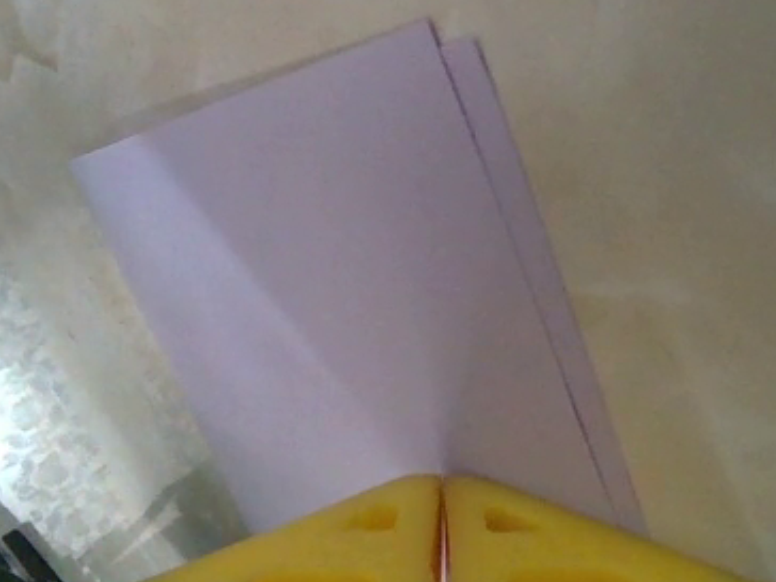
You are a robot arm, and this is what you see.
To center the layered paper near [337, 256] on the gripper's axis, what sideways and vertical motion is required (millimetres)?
To line the gripper up with the layered paper near [337, 256] in its own frame, it should move 12 mm left and 28 mm up.

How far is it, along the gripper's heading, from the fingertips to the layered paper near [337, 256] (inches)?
Roughly 0.4 in.

